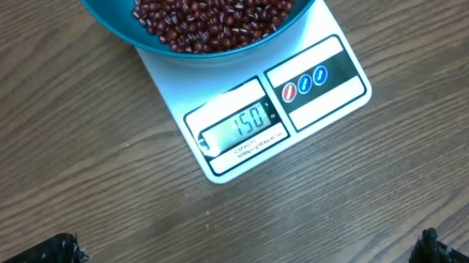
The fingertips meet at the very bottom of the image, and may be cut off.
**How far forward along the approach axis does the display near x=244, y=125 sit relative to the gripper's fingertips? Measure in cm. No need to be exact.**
18 cm

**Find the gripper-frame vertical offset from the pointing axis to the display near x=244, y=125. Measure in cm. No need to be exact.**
down 5 cm

